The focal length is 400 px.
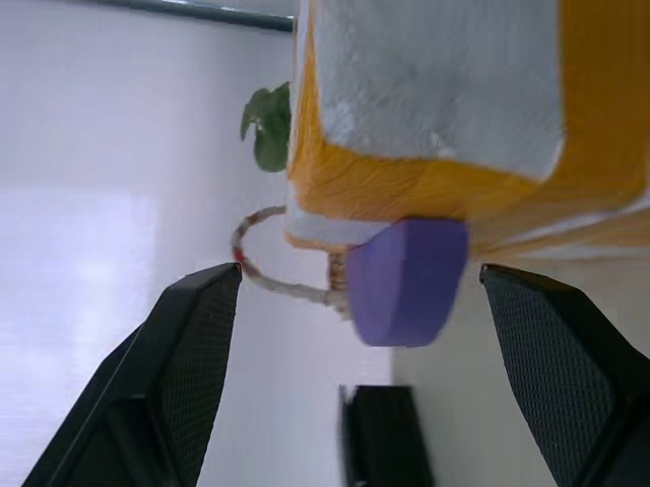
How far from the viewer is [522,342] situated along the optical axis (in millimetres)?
84

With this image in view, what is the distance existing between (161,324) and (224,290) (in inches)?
0.86

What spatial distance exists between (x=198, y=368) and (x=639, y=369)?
7.4cm

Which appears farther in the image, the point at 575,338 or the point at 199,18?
the point at 199,18

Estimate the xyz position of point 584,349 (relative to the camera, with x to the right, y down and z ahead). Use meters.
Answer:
(0.044, 0.018, 0.066)

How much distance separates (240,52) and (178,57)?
4.92 inches

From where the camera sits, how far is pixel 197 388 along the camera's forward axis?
72 mm

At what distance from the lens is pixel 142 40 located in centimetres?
80.7

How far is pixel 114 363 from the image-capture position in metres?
0.065

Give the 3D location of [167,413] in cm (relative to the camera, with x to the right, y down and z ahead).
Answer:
(-2.4, 2.6, 6.1)

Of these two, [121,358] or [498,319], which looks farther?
[498,319]

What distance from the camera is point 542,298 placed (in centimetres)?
7.8

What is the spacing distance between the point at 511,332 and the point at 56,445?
87 mm

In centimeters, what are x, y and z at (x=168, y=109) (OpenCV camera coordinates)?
(-30.3, -26.5, 77.2)

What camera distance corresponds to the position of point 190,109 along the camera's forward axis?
0.777 m

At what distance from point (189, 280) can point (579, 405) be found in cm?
7.6

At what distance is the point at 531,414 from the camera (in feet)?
0.263

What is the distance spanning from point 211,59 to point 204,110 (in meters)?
0.119

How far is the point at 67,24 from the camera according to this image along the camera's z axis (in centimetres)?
79.7

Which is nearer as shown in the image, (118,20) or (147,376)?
(147,376)

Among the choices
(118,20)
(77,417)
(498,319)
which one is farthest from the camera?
(118,20)

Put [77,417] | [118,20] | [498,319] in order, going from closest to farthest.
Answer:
[77,417] → [498,319] → [118,20]

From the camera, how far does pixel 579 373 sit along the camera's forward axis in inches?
2.60
